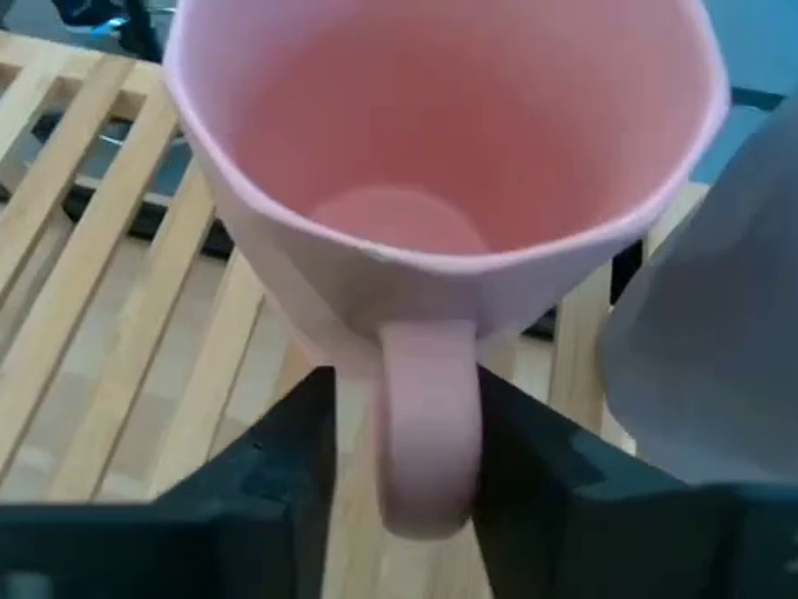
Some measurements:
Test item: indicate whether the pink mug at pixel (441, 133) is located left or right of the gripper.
right
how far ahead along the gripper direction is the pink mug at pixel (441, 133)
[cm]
4.6
